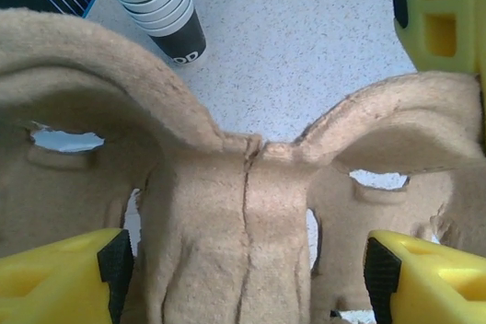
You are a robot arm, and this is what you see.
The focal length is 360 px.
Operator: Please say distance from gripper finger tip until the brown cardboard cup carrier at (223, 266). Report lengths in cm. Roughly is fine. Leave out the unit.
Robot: 2
